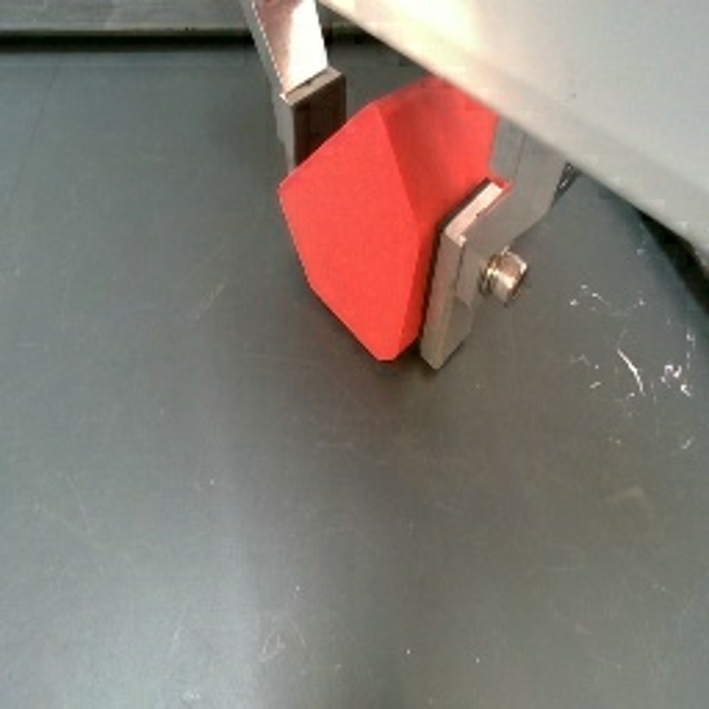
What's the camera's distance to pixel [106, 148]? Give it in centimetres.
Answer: About 18.0 cm
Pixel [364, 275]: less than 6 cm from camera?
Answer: Nope
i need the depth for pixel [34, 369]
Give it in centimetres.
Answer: About 12.7 cm
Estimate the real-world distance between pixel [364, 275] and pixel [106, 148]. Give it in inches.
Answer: About 5.0 in
